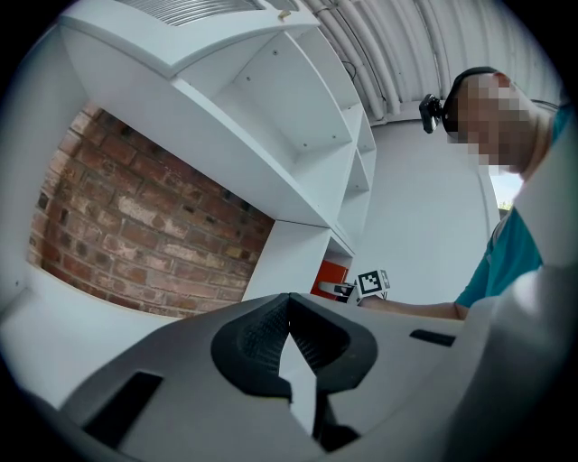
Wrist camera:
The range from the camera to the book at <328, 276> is 16.4 inches.
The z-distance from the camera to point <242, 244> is 20.3 inches.
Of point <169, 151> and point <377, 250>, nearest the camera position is point <169, 151>.
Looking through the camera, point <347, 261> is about 21.3 inches away.
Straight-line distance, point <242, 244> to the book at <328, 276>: 13.2 inches.
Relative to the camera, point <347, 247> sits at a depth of 18.2 inches.
